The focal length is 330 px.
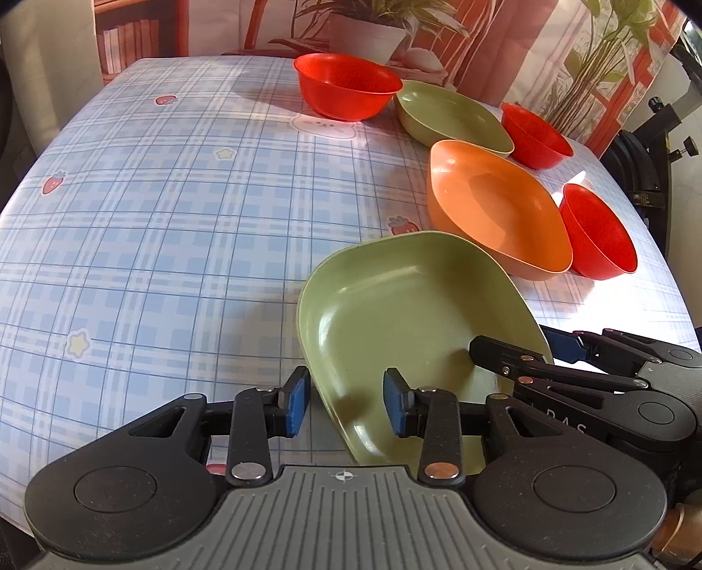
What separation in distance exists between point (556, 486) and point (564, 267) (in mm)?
243

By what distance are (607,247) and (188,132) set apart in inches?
18.42

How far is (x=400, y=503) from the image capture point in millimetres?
51

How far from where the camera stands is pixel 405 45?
1.547ft

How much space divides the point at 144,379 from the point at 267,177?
0.178 m

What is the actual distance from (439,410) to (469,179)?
279 mm

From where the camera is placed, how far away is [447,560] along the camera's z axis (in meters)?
0.037

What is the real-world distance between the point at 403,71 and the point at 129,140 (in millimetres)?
514

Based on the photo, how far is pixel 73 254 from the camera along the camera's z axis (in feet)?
0.575

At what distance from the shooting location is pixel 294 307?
0.197 metres

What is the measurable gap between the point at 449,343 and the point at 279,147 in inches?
8.69

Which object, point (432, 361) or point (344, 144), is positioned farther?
point (344, 144)

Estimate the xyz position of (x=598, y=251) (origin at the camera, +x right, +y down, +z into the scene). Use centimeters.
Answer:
(22.9, -4.0, 22.8)

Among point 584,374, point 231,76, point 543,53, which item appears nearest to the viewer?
point 584,374

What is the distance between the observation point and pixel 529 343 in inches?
7.36

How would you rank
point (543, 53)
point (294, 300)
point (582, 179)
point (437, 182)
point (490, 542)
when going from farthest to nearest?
point (543, 53)
point (582, 179)
point (437, 182)
point (294, 300)
point (490, 542)

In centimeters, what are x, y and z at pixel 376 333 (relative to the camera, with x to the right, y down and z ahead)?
(1.8, 2.1, 18.2)

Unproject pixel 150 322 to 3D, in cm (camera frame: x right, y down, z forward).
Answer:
(-11.4, 1.5, 17.0)

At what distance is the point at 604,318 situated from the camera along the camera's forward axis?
258mm

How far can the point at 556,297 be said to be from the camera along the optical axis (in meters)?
0.254

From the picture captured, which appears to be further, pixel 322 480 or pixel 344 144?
pixel 344 144

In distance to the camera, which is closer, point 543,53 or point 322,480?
point 322,480

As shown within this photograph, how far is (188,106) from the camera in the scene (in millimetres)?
286
